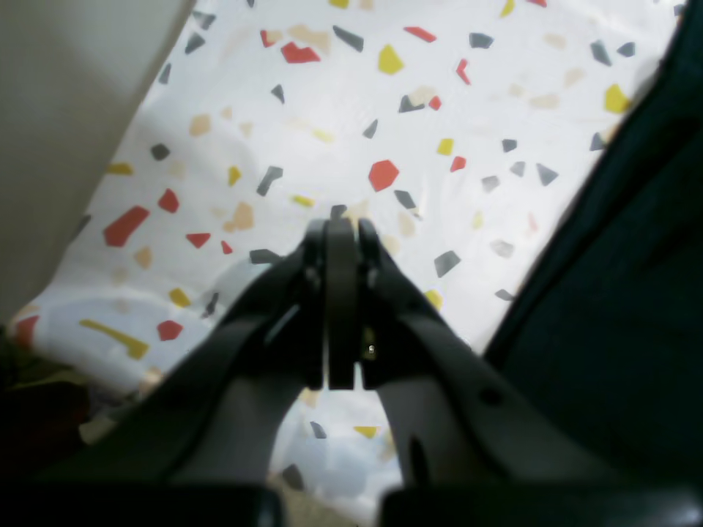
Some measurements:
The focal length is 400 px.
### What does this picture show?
A dark gripper is held over a white surface patterned with colourful terrazzo-like chips, with a piece of dark fabric lying on the right.

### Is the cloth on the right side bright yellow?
No, the cloth on the right is very dark, close to black.

### Checking: how far is the point at column 698, row 353 from the t-shirt at column 667, row 293?
Looks like 0.029m.

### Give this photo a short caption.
Gripper above a speckled surface

### Looking at this photo, what's the depth of the point at column 564, row 23?
It's about 0.182m away.

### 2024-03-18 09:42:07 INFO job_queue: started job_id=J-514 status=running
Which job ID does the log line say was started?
The log line says job J-514 was started.

